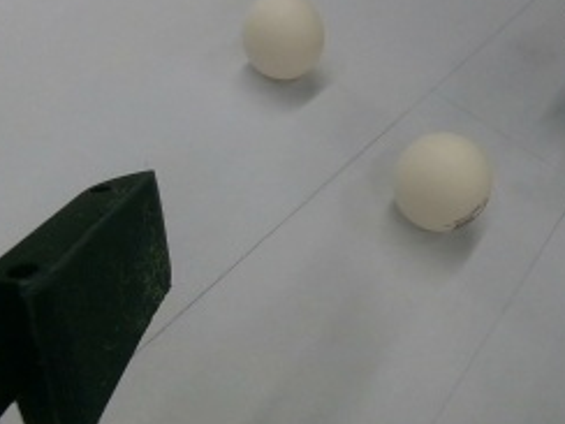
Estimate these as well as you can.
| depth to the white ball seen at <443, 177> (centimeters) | 19 |
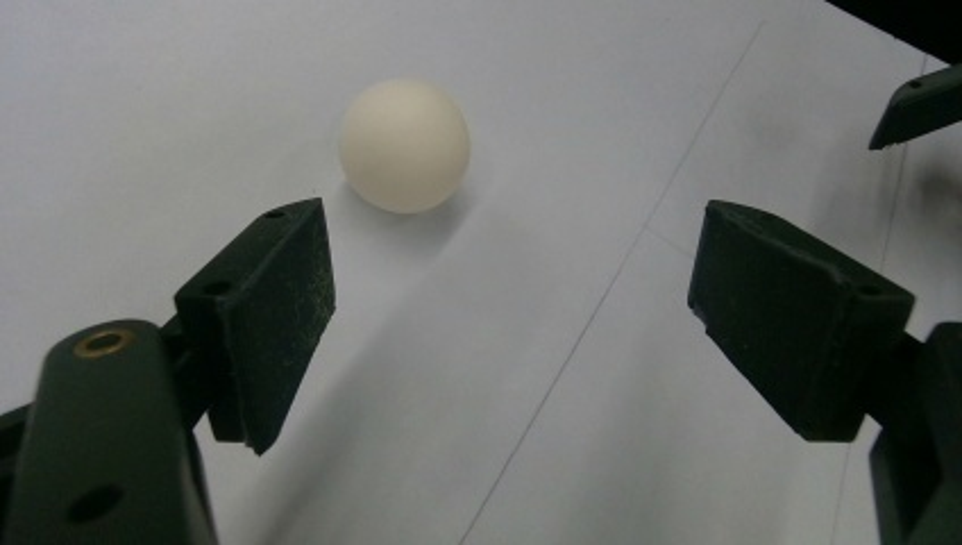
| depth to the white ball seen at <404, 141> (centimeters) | 13 |
